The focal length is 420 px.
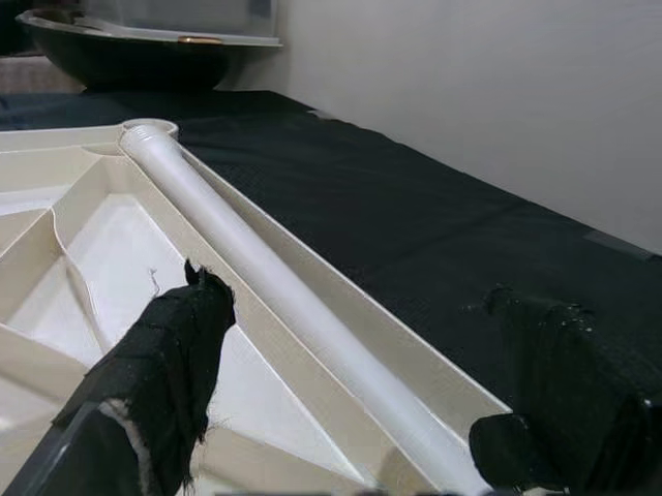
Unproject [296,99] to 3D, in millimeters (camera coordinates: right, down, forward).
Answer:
(-79, -279, 800)

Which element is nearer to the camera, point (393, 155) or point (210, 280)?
point (210, 280)

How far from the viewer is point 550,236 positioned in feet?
1.38

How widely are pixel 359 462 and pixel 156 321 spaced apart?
0.421ft

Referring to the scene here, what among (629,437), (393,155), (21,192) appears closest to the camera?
(629,437)

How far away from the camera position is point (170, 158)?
1.163 feet

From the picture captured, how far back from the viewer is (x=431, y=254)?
349mm

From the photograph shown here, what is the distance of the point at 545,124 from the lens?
19.59 inches

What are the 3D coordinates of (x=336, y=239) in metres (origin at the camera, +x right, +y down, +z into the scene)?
(-0.001, -0.007, 0.346)

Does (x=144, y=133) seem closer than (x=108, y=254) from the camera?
No

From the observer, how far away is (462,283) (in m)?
0.32

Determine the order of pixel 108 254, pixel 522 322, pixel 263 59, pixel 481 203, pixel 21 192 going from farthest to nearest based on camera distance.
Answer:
pixel 263 59
pixel 481 203
pixel 21 192
pixel 108 254
pixel 522 322

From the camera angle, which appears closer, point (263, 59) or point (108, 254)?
point (108, 254)

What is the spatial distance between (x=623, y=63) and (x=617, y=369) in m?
0.49

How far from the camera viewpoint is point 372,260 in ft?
1.07

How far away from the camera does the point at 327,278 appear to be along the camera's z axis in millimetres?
276

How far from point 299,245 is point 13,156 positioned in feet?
0.80

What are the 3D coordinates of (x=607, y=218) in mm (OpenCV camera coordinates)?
(299, -32, 473)

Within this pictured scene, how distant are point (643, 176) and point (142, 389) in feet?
1.71

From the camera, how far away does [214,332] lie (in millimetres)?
91

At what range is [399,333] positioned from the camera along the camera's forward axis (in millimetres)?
224

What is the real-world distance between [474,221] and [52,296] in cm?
35.2

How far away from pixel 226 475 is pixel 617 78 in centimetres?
50.6
